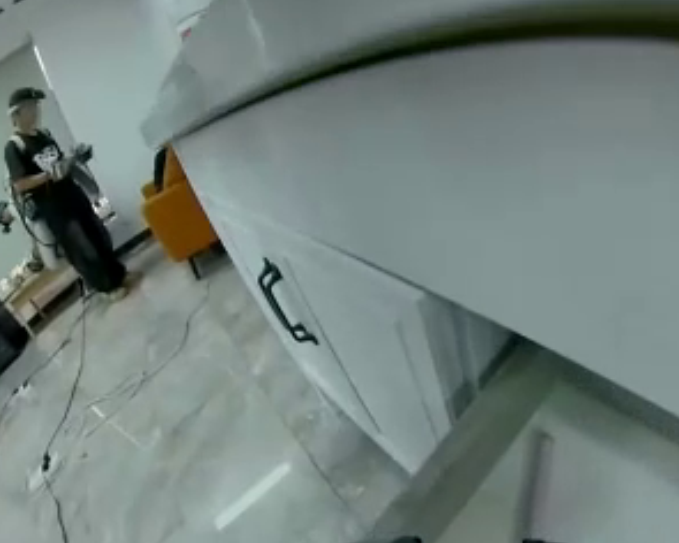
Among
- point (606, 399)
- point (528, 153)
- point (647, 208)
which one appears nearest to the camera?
point (647, 208)

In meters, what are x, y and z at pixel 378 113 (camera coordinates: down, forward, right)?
(-0.058, 0.132, 0.012)

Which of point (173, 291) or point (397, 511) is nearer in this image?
point (397, 511)

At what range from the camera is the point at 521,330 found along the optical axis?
0.12 metres

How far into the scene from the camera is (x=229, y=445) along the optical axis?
98.3 centimetres

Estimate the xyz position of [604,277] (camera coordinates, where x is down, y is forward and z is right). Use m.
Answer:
(-0.002, 0.076, 0.069)

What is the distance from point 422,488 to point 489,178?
0.15 metres

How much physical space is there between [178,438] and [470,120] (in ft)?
4.23

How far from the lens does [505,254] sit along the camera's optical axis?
0.11 m

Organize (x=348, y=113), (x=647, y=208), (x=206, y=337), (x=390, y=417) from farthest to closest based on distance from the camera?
(x=206, y=337)
(x=390, y=417)
(x=348, y=113)
(x=647, y=208)

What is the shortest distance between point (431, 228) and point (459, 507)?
176 millimetres

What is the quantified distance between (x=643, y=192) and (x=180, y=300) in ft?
7.25

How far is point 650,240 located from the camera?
0.06 m

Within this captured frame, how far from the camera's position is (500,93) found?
82 millimetres

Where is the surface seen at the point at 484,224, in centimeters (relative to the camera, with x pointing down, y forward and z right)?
(-1.7, 11.1, 4.6)

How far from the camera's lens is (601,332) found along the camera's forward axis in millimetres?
82

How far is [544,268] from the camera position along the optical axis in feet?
0.31

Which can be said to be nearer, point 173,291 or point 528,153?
point 528,153

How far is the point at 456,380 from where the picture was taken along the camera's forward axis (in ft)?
0.67

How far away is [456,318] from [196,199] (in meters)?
2.15

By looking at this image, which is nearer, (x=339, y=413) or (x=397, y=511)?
(x=397, y=511)

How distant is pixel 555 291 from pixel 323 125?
0.427 ft

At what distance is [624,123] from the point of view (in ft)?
0.19
